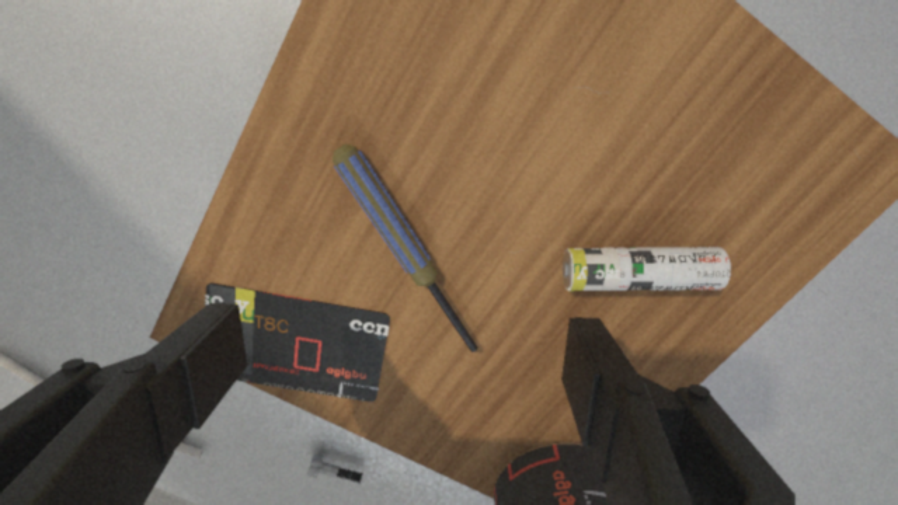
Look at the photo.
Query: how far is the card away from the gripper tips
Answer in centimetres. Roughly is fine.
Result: 9cm
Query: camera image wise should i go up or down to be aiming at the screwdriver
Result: up
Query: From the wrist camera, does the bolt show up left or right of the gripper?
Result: left
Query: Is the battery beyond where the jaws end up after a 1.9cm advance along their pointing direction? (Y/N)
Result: Y
